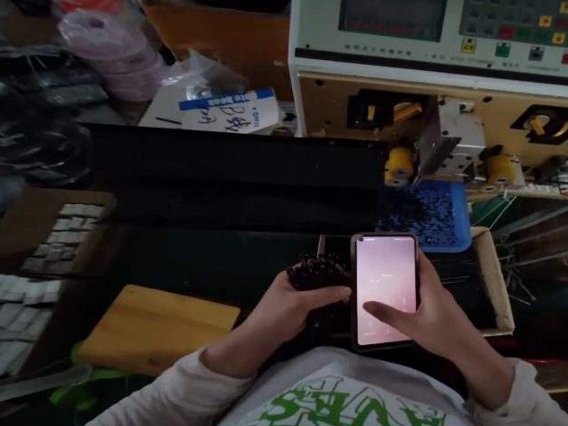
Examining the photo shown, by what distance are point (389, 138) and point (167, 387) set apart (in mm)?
453

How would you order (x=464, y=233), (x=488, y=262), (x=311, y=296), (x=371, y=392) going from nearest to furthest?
(x=371, y=392)
(x=311, y=296)
(x=464, y=233)
(x=488, y=262)

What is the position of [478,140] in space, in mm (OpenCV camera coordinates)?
(224, -114, 292)

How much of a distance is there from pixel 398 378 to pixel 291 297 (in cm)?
15.0

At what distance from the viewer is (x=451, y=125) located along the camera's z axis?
0.282 m

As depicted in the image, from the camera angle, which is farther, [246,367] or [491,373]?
[246,367]

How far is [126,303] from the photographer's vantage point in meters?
0.886

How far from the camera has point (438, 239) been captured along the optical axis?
1.597 feet

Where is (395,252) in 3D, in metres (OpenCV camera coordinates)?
(0.121, 0.058, 0.290)

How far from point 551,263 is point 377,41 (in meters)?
1.265

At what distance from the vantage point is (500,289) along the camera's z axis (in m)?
0.545

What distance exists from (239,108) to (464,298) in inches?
30.77

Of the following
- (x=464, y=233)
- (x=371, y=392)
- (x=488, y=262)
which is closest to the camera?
(x=371, y=392)

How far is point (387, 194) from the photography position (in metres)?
0.543

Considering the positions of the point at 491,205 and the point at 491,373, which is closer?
the point at 491,373

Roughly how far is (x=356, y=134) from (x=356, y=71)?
11.1 centimetres

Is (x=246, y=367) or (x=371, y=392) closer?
(x=371, y=392)

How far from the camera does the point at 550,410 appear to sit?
0.572 ft

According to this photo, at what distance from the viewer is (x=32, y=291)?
1.241 m

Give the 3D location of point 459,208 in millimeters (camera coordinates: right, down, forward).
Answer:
(339, -14, 488)

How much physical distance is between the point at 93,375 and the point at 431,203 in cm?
122.0

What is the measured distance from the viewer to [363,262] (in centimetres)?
28.7

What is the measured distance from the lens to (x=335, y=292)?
26.8 centimetres
